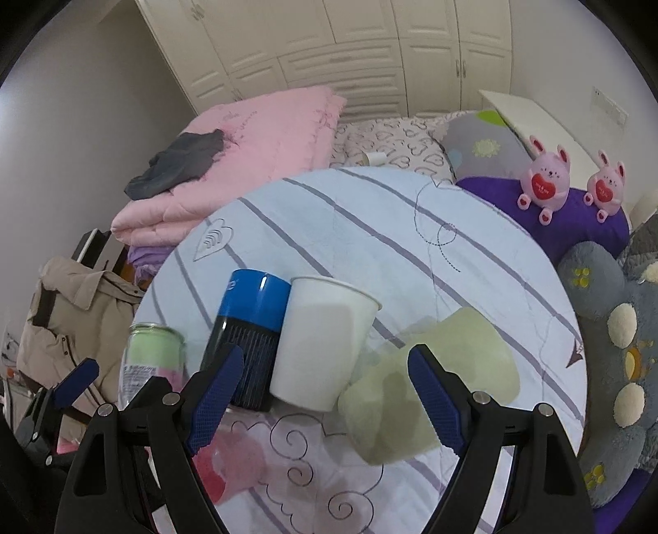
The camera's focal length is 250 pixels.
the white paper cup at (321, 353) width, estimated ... 5.7 cm.
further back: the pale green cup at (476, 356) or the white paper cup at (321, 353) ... The white paper cup.
